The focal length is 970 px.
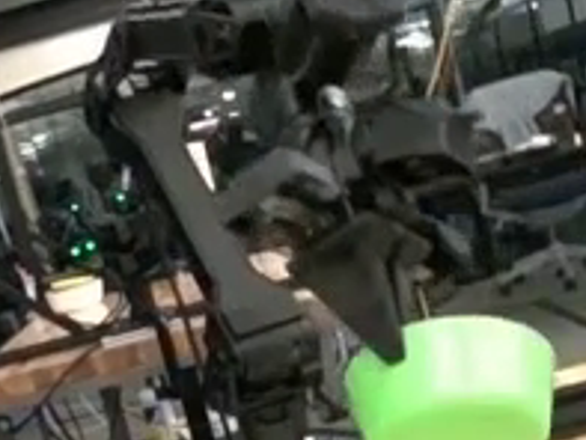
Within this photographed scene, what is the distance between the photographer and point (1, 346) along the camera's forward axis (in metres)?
2.07

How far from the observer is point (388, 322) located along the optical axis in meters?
0.53

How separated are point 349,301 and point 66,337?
53.89 inches

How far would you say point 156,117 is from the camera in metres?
0.79

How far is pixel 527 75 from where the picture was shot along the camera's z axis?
390.1cm

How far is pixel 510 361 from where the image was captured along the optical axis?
527 millimetres

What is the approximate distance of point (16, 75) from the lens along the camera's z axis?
362.6 centimetres

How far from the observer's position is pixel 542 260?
3962 mm

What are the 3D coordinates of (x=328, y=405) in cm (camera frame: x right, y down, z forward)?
(2.8, 15.7, 81.7)

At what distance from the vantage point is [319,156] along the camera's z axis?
56.3cm

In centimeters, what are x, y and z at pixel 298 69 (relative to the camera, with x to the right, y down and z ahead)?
(0.1, -8.7, 59.3)

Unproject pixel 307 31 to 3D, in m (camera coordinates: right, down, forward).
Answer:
(0.005, -0.106, 0.576)

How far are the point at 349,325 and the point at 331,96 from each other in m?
0.14

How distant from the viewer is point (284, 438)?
2.468 ft
